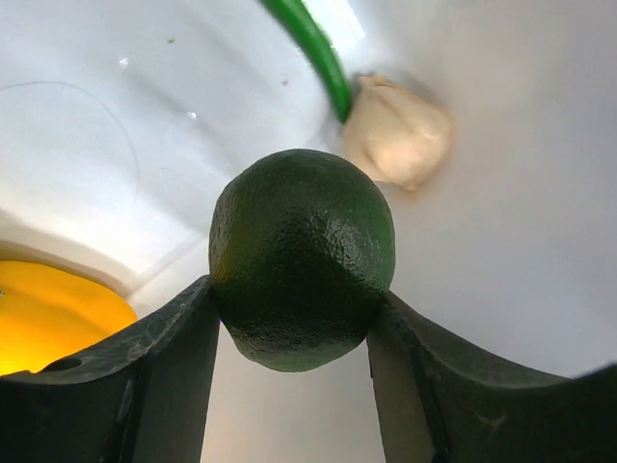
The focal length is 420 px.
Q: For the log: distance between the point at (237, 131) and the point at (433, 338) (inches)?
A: 5.6 in.
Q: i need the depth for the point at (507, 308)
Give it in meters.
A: 0.155 m.
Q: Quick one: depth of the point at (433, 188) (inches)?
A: 7.9 in.
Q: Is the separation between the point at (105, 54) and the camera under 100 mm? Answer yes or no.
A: No.
